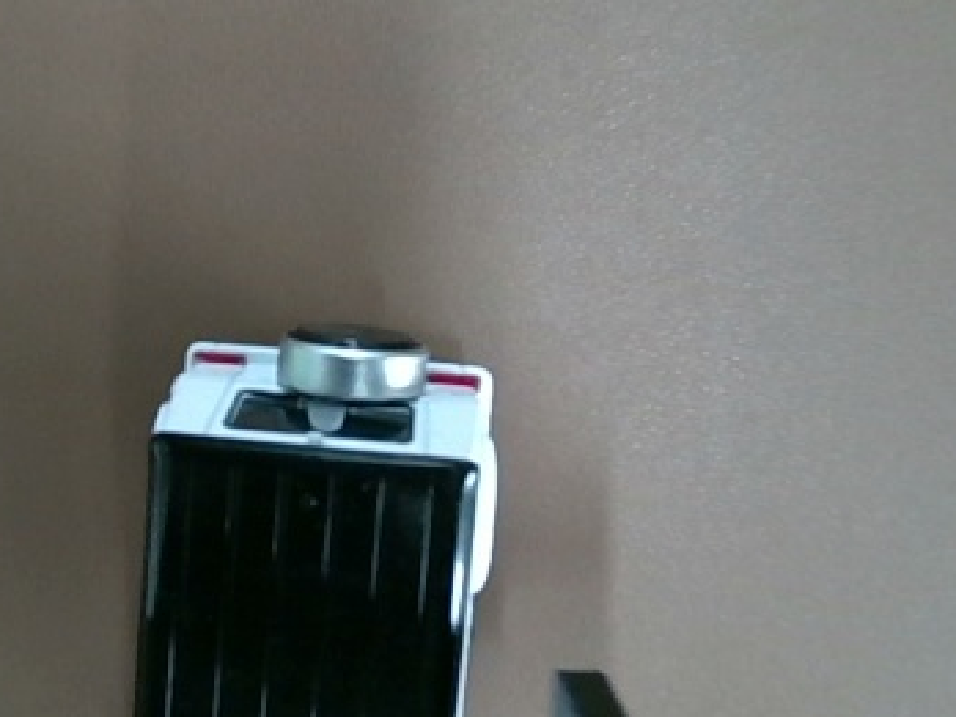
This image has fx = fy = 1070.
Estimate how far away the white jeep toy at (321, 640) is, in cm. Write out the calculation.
Real size ≈ 4.2 cm
Edge pixels: (139, 633), (471, 646)
Size in the image = sqrt((471 - 139)^2 + (646 - 633)^2) = 332 px
Distance from the camera = focal length * real size / size in the image = 1070 * 4.2 / 332 = 13.5 cm
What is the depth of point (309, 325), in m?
0.18
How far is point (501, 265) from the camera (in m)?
0.18
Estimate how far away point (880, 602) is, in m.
0.18
